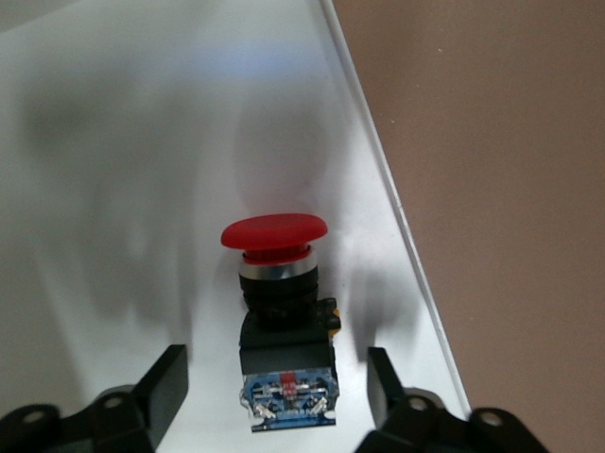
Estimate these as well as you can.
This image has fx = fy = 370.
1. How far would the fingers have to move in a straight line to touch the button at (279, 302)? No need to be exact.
4 cm.
